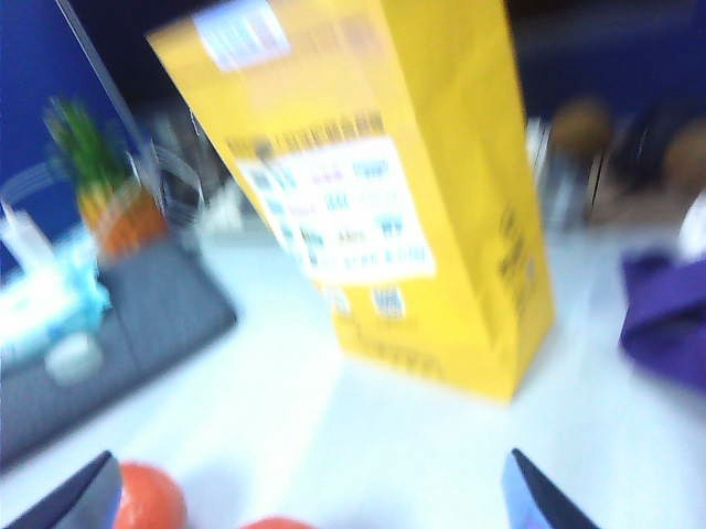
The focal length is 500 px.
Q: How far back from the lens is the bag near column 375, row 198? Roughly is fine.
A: about 11 inches
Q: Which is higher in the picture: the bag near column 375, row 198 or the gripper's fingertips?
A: the bag near column 375, row 198
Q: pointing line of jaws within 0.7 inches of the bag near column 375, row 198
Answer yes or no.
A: no
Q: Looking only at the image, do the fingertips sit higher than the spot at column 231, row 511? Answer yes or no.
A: yes
